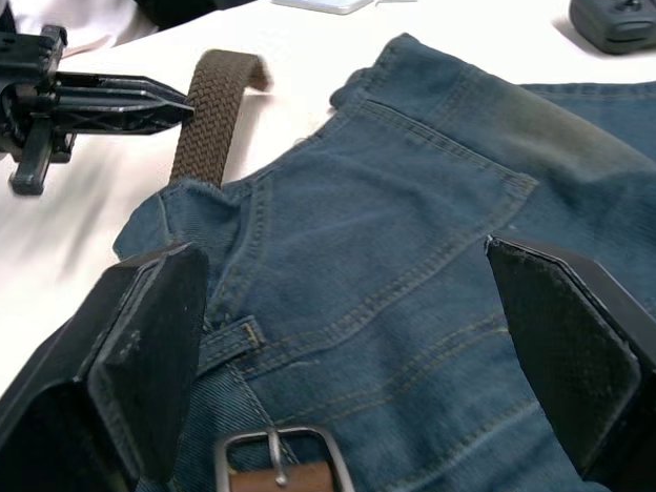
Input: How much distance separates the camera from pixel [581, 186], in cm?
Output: 22.0 cm
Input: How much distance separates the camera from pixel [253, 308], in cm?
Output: 18.9 cm
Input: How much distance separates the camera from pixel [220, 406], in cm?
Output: 15.5 cm
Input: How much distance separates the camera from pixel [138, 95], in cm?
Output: 22.5 cm
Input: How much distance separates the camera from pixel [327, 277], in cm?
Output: 20.1 cm
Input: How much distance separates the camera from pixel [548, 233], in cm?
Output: 20.3 cm
